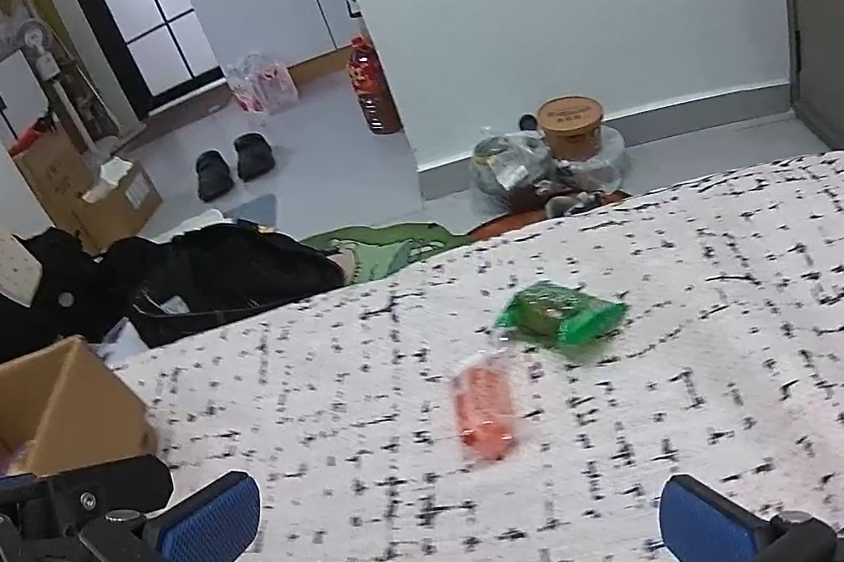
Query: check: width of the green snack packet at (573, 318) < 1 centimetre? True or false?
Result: false
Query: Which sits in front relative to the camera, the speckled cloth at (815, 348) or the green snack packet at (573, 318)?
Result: the speckled cloth
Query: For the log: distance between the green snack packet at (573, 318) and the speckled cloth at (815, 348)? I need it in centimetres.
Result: 13 centimetres
